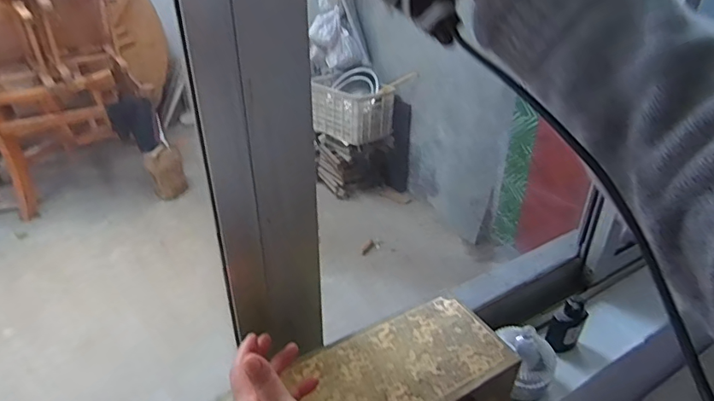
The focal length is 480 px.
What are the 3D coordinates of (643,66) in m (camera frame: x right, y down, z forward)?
(0.158, -0.074, 0.264)

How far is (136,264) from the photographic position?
2263 millimetres

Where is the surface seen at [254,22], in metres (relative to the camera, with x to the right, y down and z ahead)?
(-0.084, -0.145, 0.389)

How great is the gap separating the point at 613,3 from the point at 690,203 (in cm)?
11.9

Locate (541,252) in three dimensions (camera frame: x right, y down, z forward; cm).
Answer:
(41.2, 11.8, 107.3)

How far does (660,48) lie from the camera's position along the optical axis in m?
0.26

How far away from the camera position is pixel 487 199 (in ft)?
8.66

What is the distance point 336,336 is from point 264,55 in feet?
7.11

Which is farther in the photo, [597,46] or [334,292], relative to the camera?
[334,292]

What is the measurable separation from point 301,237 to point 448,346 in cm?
20.4

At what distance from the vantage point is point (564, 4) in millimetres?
281

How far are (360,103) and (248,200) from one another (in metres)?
2.47

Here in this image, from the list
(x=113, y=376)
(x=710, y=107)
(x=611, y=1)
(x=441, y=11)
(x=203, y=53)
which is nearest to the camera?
(x=710, y=107)

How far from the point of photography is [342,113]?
113.10 inches

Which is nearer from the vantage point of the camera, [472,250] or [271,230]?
[271,230]

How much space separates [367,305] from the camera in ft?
8.26

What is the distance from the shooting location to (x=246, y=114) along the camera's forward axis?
0.42 metres

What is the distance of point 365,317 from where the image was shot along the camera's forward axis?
2.50 m

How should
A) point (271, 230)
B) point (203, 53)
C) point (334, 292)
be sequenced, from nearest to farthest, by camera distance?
point (203, 53) < point (271, 230) < point (334, 292)

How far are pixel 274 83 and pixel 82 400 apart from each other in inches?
77.64

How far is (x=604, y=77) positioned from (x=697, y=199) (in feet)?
0.28

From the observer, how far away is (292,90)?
43.1 cm

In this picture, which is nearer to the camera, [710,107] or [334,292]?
[710,107]
